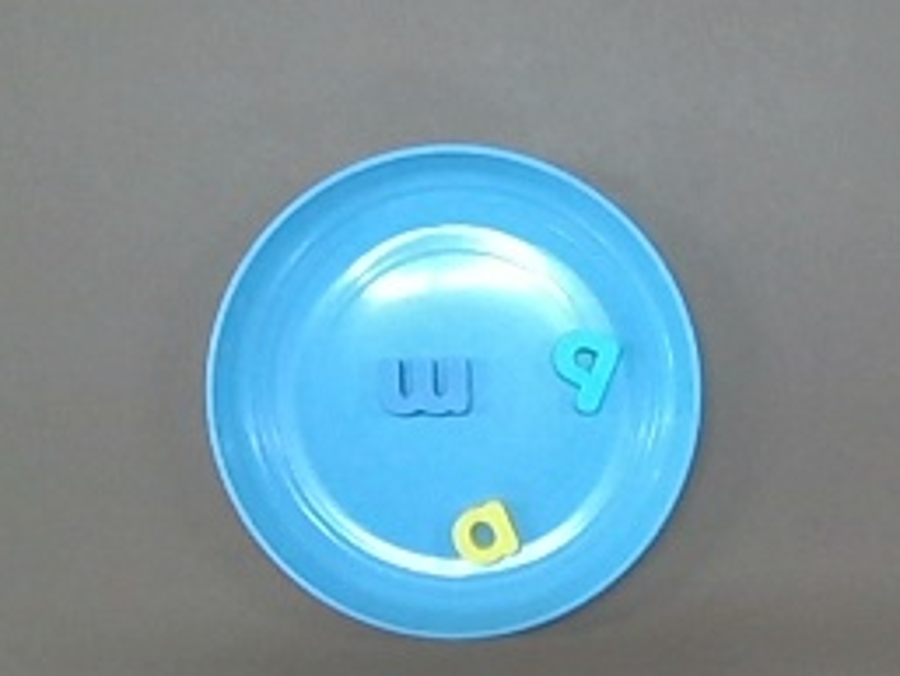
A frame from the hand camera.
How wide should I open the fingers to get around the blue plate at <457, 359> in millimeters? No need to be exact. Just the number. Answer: 196
